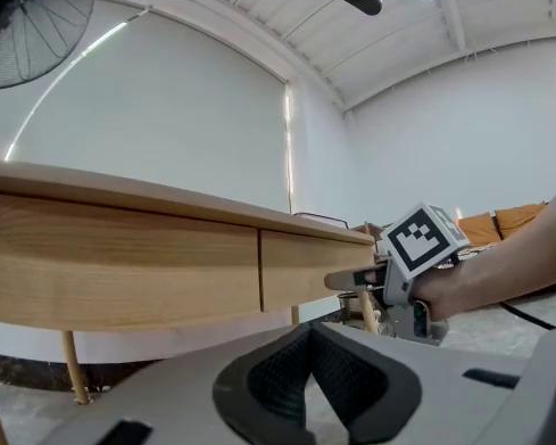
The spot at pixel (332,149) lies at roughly 171.3 centimeters from the camera.
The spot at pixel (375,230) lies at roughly 119.1 centimeters from the camera.
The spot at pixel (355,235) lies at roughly 36.0 centimeters from the camera.
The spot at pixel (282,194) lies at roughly 134.1 centimeters from the camera.
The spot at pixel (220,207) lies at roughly 18.4 centimeters from the camera.
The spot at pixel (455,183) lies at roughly 119.2 centimeters from the camera.
